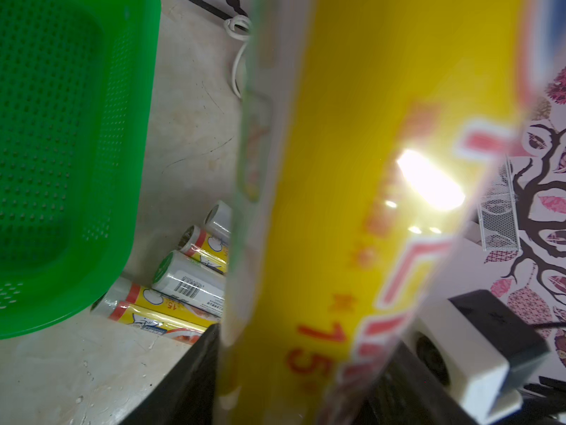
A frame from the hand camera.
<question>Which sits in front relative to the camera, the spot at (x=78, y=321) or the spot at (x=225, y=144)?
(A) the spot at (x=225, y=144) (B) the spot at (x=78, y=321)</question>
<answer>(B) the spot at (x=78, y=321)</answer>
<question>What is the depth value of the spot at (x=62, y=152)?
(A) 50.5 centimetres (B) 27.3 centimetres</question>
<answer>(B) 27.3 centimetres</answer>
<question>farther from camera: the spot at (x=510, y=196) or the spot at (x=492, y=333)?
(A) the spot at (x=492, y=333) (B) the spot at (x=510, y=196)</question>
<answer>(B) the spot at (x=510, y=196)</answer>
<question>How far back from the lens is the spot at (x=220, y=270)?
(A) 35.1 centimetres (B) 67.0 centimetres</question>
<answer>(A) 35.1 centimetres</answer>
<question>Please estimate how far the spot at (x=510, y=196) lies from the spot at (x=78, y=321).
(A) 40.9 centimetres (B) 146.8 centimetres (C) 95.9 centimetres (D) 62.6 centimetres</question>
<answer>(C) 95.9 centimetres</answer>
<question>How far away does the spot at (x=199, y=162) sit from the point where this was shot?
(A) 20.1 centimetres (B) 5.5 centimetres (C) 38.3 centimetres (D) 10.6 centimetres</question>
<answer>(C) 38.3 centimetres</answer>
